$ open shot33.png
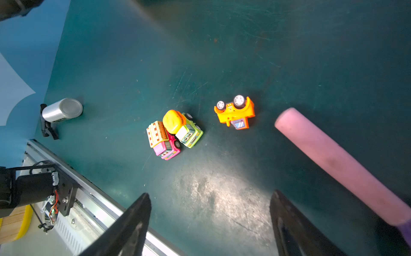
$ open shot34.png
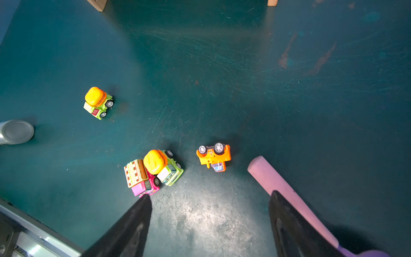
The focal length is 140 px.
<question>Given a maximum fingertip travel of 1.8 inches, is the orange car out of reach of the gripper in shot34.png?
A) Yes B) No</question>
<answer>A</answer>
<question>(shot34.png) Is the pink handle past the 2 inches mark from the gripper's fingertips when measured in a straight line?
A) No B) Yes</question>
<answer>B</answer>
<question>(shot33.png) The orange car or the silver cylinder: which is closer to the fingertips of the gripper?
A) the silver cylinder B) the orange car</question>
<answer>B</answer>
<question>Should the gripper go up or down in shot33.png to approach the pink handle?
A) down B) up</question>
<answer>B</answer>
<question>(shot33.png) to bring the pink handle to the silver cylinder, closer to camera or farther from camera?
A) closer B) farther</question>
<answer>B</answer>
